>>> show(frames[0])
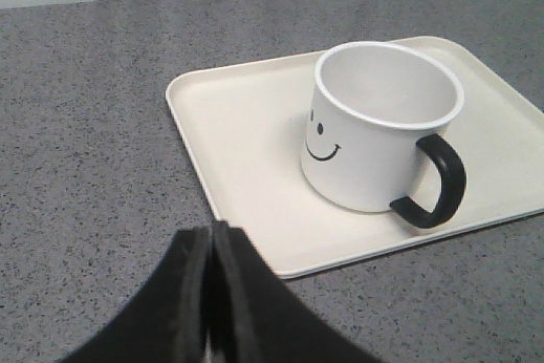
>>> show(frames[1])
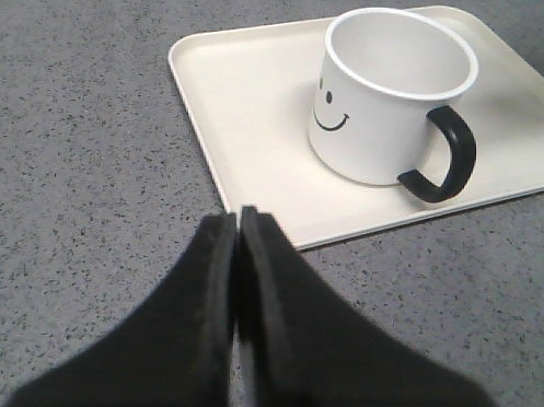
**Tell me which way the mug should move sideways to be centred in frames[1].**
left

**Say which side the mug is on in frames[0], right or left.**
right

